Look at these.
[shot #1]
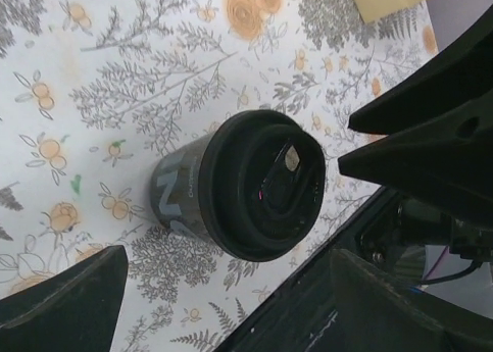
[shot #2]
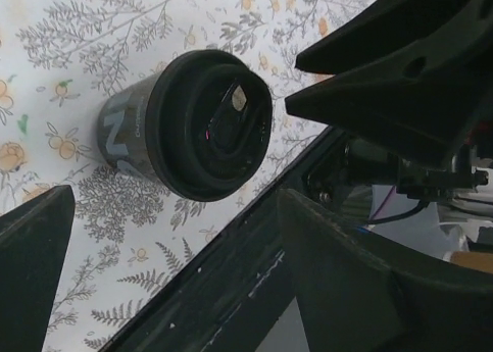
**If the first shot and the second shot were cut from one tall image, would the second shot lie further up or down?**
down

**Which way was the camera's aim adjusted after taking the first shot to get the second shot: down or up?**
down

